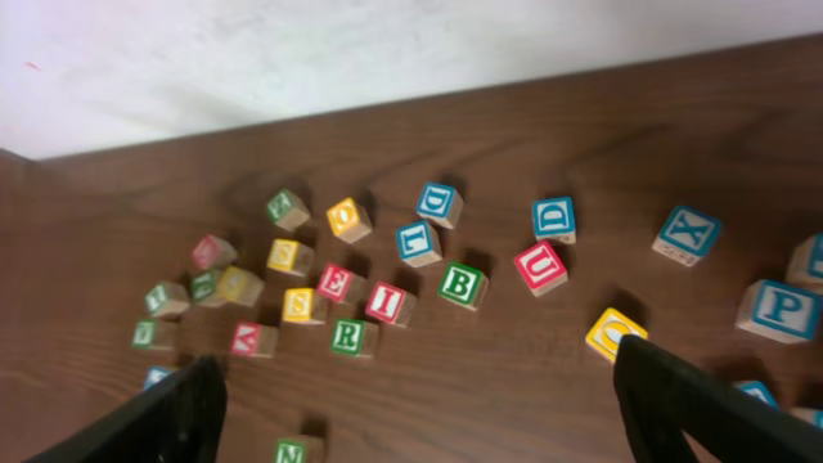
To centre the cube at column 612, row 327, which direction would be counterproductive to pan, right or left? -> Left.
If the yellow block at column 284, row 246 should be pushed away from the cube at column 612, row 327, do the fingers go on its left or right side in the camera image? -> Right.
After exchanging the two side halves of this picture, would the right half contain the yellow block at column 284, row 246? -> Yes.
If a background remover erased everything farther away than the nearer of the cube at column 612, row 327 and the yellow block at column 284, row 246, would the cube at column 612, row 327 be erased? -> No.
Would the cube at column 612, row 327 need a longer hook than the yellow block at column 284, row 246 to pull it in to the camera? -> No.
